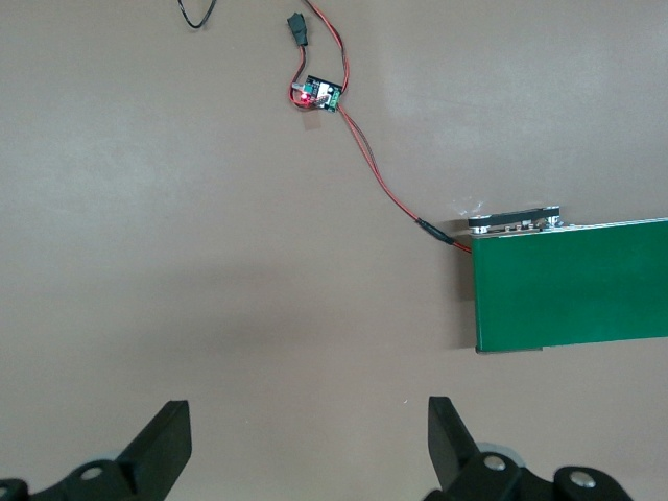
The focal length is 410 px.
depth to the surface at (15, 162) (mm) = 585
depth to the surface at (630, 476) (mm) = 614
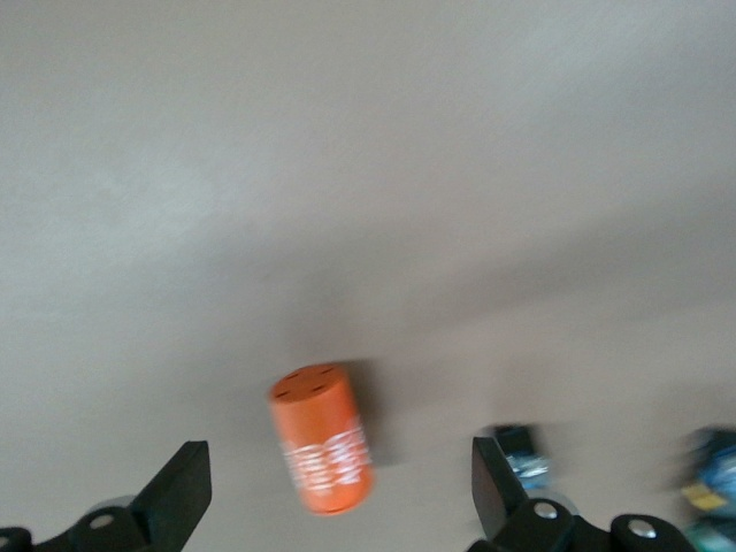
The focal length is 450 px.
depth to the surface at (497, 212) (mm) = 241
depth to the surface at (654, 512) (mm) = 285
